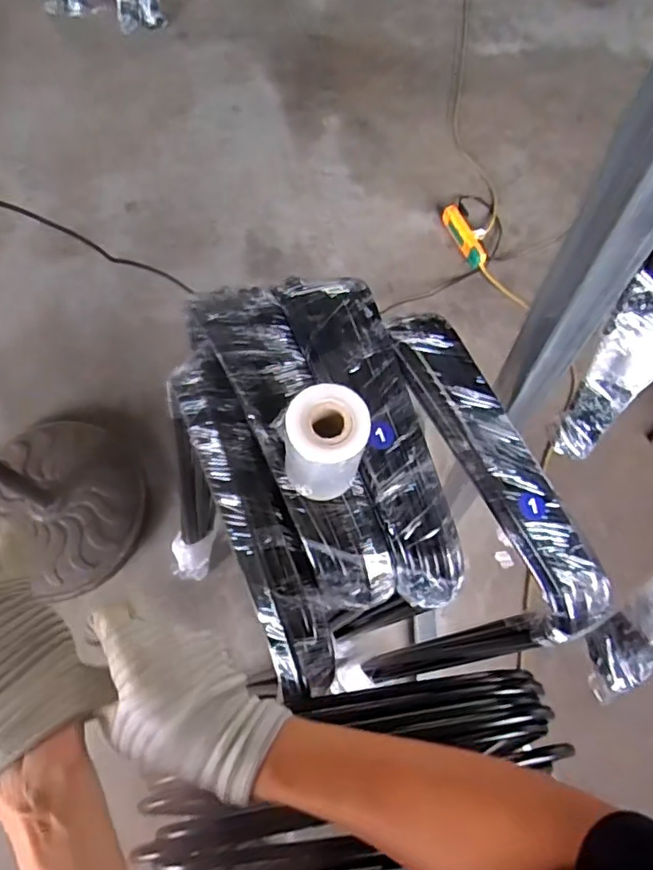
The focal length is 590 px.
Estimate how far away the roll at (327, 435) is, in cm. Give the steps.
Endpoints: (327, 383), (327, 501)
Real size ≈ 9.1 cm
Apparent size = 501 − 383 = 118 px
Depth = focal length × real size ÷ apparent size = 590 × 9.1 ÷ 118 = 45.5 cm
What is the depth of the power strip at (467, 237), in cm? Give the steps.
Endpoints: (449, 204), (485, 265)
Real size ≈ 19.4 cm
Apparent size = √((485 − 449)² + (265 − 204)²) = 71 px
Depth = focal length × real size ÷ apparent size = 590 × 19.4 ÷ 71 = 161.2 cm
